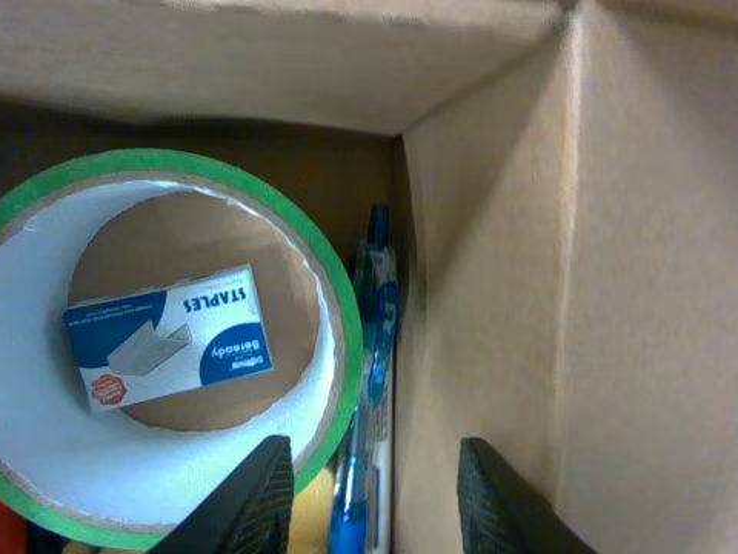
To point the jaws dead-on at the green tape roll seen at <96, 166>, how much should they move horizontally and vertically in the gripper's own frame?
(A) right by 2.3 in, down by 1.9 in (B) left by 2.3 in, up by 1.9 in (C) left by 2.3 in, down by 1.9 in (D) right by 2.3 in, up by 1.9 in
B
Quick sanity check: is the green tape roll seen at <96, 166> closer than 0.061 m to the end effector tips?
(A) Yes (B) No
B
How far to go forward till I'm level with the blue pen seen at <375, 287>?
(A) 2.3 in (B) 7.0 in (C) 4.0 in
A
